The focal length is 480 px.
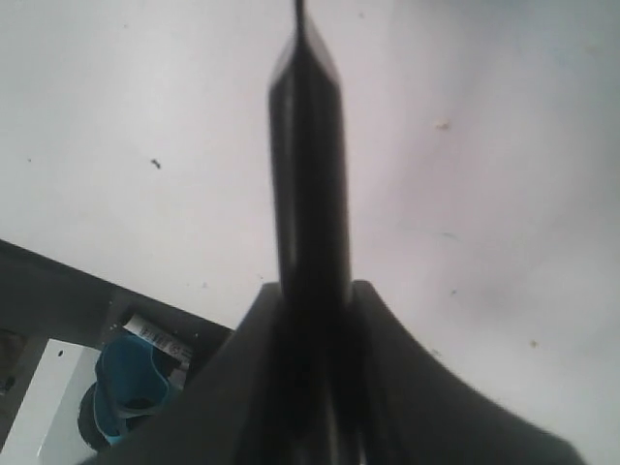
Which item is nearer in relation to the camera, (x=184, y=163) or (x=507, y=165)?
(x=507, y=165)

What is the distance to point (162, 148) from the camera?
0.14 metres

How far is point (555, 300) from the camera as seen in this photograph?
0.13 m

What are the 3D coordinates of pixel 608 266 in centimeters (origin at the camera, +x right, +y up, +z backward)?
(7.5, -1.4, -12.0)

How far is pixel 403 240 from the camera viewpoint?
5.27 inches

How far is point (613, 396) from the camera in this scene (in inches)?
5.90

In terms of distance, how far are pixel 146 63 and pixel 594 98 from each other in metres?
0.10

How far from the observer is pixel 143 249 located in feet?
0.56

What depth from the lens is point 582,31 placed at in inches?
3.53

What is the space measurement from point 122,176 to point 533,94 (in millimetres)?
117

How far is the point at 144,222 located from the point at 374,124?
88 millimetres

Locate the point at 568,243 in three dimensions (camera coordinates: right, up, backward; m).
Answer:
(0.064, -0.008, -0.119)

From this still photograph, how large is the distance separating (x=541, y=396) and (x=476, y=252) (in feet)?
0.22

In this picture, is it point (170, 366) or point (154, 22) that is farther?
point (170, 366)

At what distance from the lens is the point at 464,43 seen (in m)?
0.10

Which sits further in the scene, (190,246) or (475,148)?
(190,246)

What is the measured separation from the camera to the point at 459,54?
9.8 cm

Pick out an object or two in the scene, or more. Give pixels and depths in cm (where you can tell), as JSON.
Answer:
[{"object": "white box", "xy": [44, 408], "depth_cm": 44.8}, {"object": "dark floor", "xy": [48, 292]}]
